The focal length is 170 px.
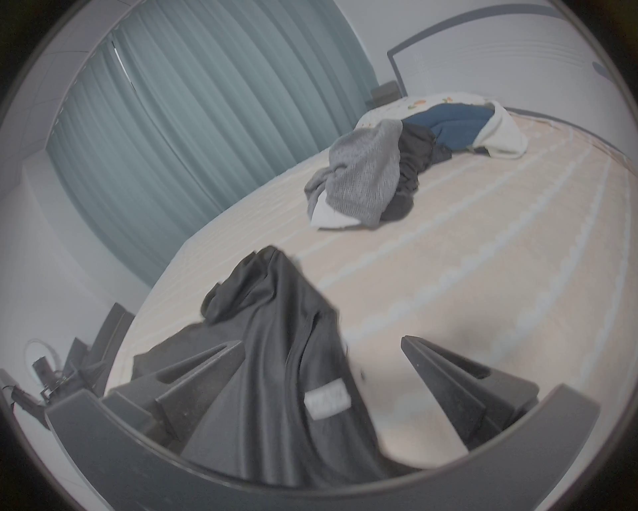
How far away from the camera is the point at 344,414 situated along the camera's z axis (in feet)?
0.34

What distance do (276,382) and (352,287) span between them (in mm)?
126

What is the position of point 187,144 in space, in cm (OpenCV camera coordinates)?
(-101.6, -86.1, 98.5)

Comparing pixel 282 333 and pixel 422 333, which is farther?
pixel 282 333

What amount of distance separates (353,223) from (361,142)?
0.447 ft

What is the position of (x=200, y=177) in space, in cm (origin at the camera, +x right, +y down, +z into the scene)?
(-95.7, -63.2, 116.2)

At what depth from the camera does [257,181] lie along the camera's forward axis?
1276 mm

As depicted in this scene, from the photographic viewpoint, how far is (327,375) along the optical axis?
131 mm

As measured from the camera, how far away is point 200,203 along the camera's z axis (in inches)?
50.43

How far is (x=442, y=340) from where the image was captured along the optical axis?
112 mm

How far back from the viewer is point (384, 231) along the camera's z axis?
0.754 feet

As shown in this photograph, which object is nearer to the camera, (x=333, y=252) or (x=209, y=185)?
(x=333, y=252)

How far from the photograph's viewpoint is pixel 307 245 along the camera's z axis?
0.29m

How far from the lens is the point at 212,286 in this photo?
363mm

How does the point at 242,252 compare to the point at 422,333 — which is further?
the point at 242,252

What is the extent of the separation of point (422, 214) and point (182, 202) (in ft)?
5.68

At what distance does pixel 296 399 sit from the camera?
0.12m

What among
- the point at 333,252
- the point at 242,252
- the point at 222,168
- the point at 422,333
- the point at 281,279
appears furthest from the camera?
the point at 222,168

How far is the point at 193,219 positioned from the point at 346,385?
1742 millimetres

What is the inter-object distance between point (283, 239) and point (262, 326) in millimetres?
199

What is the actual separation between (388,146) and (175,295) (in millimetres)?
694

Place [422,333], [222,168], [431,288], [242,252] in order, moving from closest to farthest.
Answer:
[422,333]
[431,288]
[242,252]
[222,168]

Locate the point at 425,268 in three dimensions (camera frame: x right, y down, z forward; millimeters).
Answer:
(112, 14, 163)
